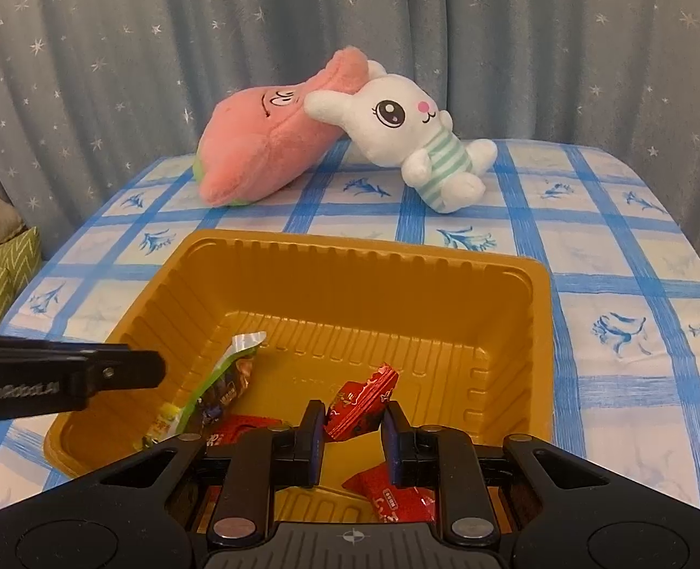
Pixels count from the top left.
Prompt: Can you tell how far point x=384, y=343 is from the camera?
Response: Around 11.4 inches

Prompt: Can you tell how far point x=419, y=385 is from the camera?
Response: Around 10.3 inches

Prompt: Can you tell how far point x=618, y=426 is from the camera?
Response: Around 8.5 inches

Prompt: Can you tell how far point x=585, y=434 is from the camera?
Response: Around 8.6 inches

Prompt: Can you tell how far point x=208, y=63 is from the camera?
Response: Around 23.7 inches

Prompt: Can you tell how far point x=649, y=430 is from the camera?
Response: Around 8.2 inches

